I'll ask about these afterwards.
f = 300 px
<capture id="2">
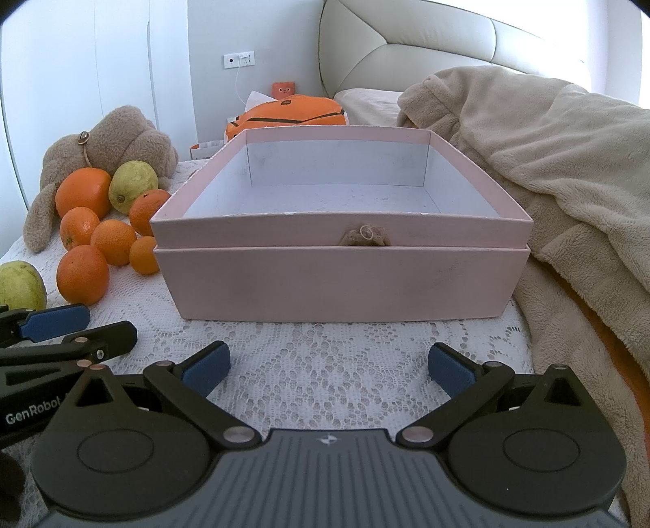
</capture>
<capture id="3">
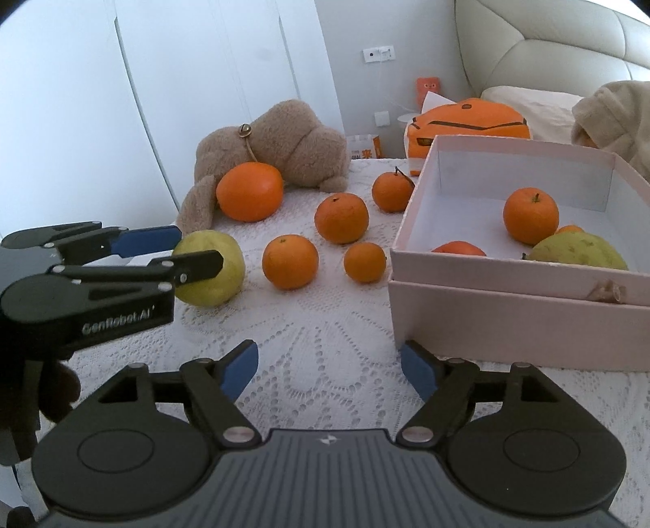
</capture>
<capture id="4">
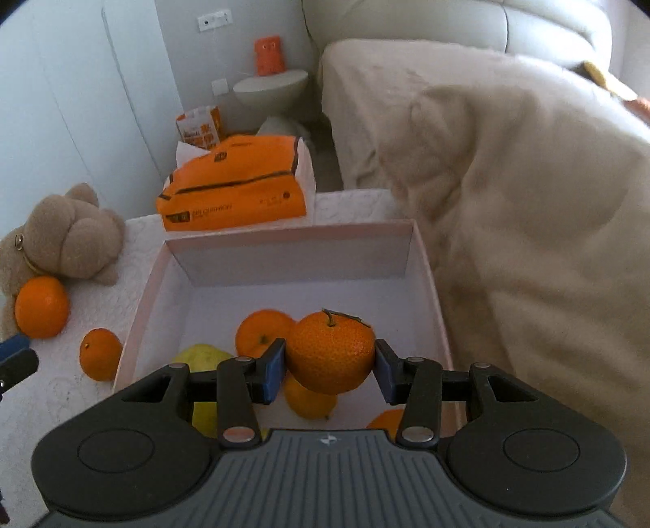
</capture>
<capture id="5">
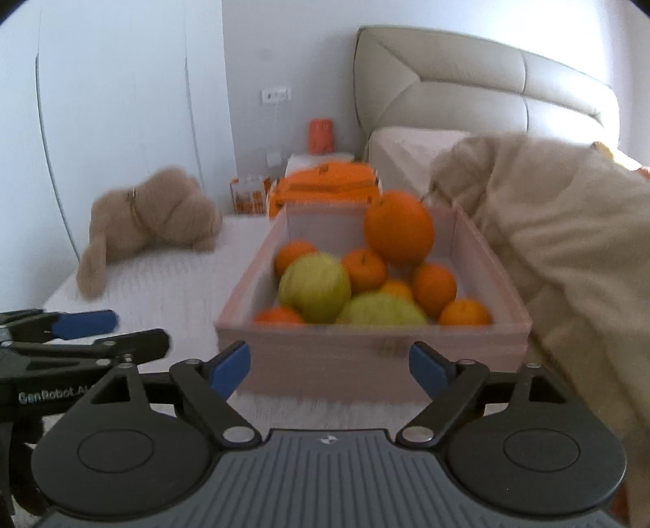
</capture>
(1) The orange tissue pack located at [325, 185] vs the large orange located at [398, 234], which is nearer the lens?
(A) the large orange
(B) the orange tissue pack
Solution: (A) the large orange
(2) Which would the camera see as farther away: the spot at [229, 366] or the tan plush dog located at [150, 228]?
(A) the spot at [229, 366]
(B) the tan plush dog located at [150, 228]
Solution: (B) the tan plush dog located at [150, 228]
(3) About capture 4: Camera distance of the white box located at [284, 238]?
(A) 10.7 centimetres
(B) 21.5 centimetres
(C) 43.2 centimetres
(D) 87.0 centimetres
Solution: (B) 21.5 centimetres
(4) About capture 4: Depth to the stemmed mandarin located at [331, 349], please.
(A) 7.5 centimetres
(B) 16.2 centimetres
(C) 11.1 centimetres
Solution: (C) 11.1 centimetres
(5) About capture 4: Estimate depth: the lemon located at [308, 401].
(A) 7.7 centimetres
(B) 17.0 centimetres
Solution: (B) 17.0 centimetres
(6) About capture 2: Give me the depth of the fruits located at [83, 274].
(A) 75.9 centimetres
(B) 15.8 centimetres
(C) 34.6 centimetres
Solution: (B) 15.8 centimetres
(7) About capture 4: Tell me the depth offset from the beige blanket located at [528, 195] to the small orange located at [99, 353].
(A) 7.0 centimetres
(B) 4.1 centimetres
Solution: (B) 4.1 centimetres
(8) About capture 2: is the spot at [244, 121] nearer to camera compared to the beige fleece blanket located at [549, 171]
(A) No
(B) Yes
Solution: (A) No
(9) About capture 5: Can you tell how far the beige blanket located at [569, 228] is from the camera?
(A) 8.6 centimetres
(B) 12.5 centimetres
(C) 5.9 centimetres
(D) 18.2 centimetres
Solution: (D) 18.2 centimetres
